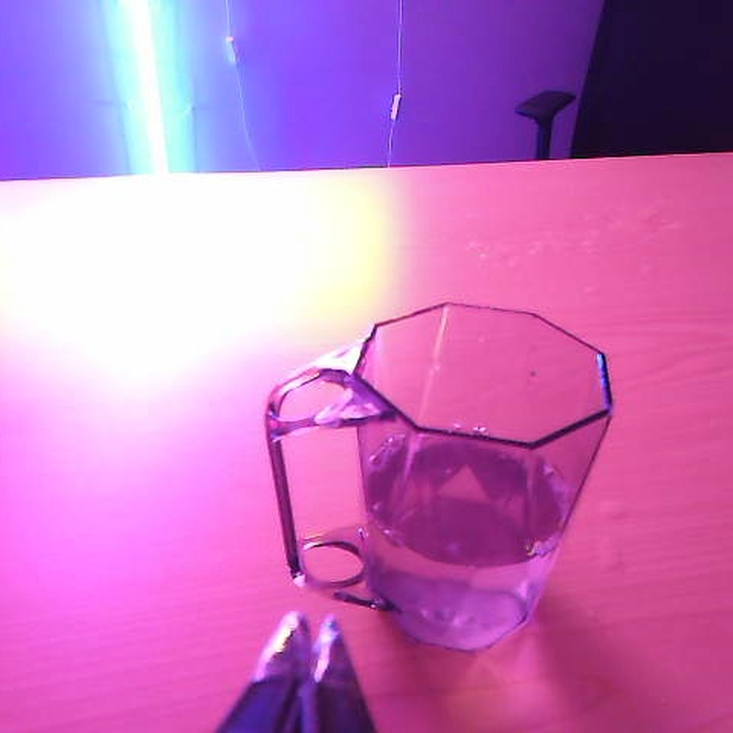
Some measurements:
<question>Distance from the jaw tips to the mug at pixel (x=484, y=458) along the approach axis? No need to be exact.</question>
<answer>9 cm</answer>
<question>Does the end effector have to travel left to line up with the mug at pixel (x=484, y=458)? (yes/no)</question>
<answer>no</answer>
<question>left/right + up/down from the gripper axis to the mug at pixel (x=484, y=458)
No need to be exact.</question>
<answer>right 4 cm and down 3 cm</answer>
